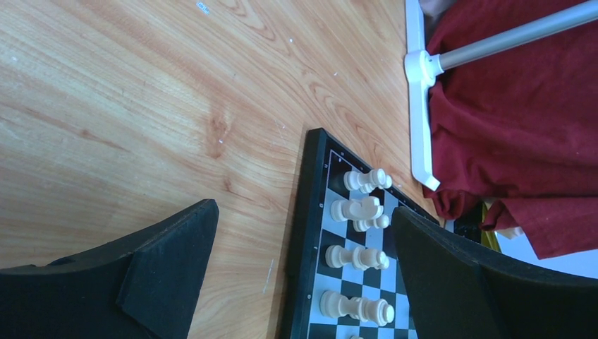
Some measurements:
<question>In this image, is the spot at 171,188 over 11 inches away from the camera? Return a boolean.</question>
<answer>False</answer>
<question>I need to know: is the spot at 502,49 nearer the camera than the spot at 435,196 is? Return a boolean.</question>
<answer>True</answer>
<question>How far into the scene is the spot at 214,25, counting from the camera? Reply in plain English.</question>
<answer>The distance from the camera to the spot at 214,25 is 7.6 inches.</answer>
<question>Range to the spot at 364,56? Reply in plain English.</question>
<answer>In this image, the depth of the spot at 364,56 is roughly 14.0 inches.</answer>
